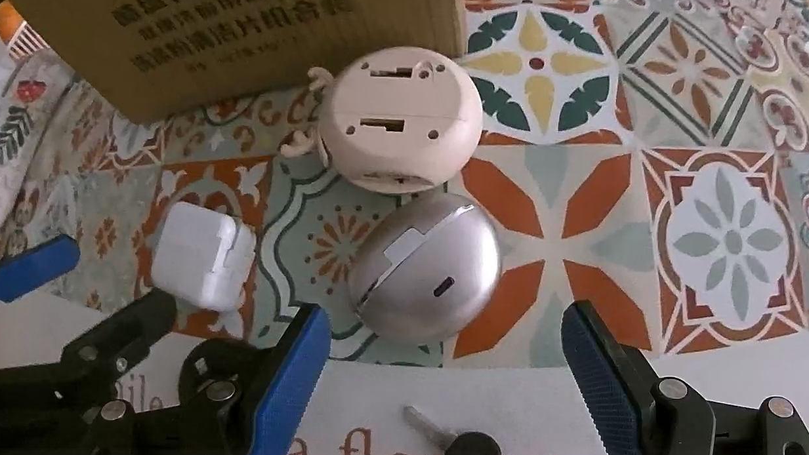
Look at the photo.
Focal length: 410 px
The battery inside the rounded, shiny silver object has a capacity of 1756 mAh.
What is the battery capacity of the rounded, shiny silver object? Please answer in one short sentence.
Its battery capacity is 1756 mAh.
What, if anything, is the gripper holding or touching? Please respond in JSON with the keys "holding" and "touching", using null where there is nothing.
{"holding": null, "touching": null}
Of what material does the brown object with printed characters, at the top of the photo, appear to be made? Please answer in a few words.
Corrugated or plain cardboard
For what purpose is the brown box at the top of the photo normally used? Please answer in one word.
Packaging
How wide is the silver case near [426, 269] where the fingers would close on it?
around 2.4 inches
